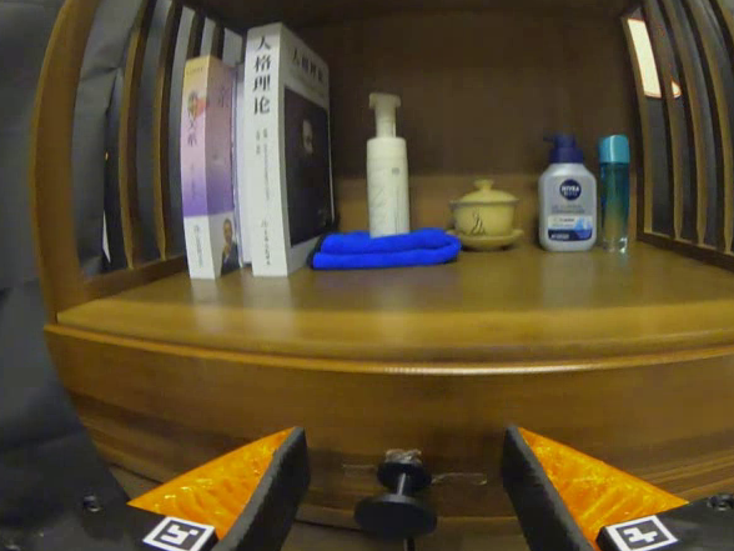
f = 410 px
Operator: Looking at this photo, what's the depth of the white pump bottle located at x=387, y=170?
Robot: I'd estimate 40.9 centimeters.
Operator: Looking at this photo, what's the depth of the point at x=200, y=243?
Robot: I'd estimate 35.3 centimeters.
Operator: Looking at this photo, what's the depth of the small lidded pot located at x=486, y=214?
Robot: I'd estimate 39.8 centimeters.
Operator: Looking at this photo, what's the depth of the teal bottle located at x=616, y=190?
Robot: I'd estimate 37.1 centimeters.
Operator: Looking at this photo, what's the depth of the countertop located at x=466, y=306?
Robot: I'd estimate 23.1 centimeters.
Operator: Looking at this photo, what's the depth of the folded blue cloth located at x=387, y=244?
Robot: I'd estimate 36.7 centimeters.
